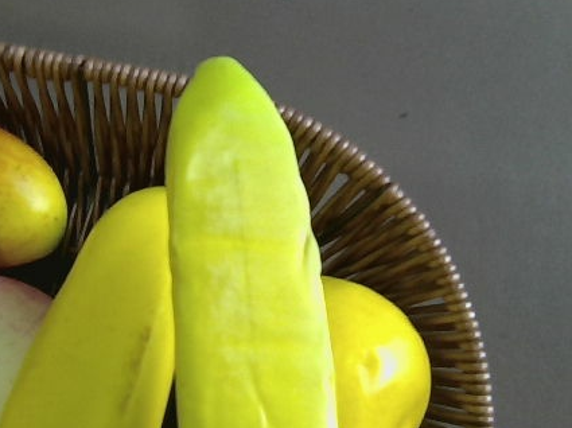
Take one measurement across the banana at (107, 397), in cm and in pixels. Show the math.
True size: about 3.5 cm
Edges: (18, 375), (163, 412)
Size in pixels = sqrt((163 - 18)^2 + (412 - 375)^2) = 150 px
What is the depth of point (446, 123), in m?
0.24
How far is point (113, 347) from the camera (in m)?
0.14
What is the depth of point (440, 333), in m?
0.20
